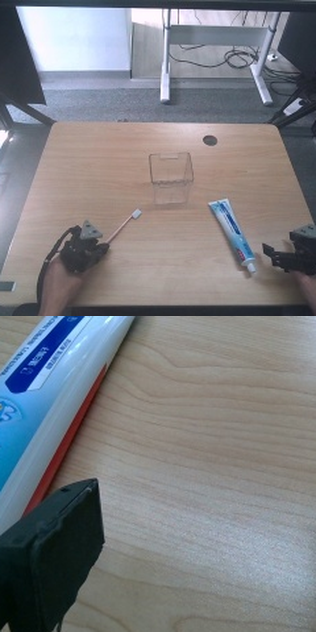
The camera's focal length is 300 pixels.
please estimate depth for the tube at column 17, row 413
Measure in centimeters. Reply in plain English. The camera sees the tube at column 17, row 413 at a depth of 12.3 cm.
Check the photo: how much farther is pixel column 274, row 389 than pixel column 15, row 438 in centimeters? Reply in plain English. The front-to-back separation from pixel column 15, row 438 back to pixel column 274, row 389 is 2.8 cm.
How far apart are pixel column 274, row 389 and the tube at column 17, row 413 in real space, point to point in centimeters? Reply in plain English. The real-world distance between pixel column 274, row 389 and the tube at column 17, row 413 is approximately 11.8 cm.
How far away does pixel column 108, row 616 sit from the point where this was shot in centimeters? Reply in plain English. The distance between the lens and pixel column 108, row 616 is 10.9 cm.
